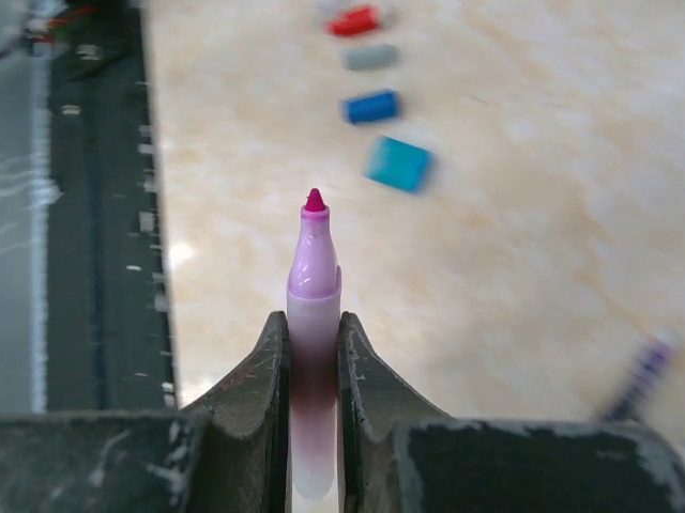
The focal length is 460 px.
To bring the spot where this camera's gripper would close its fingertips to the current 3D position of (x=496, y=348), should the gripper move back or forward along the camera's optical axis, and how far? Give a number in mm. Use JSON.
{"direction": "forward", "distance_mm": 82}

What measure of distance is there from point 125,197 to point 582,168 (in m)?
0.311

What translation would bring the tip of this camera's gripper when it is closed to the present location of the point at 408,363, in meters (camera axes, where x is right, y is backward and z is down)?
(0.042, -0.097, 0.035)

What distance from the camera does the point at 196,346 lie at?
0.300 metres

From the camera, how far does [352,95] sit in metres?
0.296

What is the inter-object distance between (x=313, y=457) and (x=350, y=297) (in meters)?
0.138

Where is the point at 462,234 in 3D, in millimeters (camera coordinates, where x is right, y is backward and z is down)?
(64, -250, -12)

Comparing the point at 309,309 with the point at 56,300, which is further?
the point at 56,300

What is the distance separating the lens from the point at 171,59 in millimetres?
369

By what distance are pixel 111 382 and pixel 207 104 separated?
21.2cm

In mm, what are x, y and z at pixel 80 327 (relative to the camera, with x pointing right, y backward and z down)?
(-194, -336, 53)

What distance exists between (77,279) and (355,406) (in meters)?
0.339

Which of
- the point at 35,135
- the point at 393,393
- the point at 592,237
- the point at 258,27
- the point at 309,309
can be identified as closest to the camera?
the point at 393,393

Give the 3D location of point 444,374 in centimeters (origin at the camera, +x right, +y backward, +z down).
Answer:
(5.2, -23.8, 6.1)

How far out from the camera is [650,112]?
22.7 centimetres

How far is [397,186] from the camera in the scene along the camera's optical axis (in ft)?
0.859

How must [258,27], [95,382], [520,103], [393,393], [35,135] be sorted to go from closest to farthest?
[393,393] < [520,103] < [95,382] < [258,27] < [35,135]

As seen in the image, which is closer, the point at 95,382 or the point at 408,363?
the point at 408,363

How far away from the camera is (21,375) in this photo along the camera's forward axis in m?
0.350

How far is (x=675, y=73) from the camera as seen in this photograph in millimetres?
227

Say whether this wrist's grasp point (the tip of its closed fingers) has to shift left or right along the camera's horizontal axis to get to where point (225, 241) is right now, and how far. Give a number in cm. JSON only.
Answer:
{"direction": "left", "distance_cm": 7.1}

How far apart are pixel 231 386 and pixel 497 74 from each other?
0.791 feet

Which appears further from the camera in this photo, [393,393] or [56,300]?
[56,300]

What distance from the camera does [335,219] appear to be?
0.922 feet

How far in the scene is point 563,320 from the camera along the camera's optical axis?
0.730 ft

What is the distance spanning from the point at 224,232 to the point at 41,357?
18.1 cm

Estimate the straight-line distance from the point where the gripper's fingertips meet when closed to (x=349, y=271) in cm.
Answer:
12.3
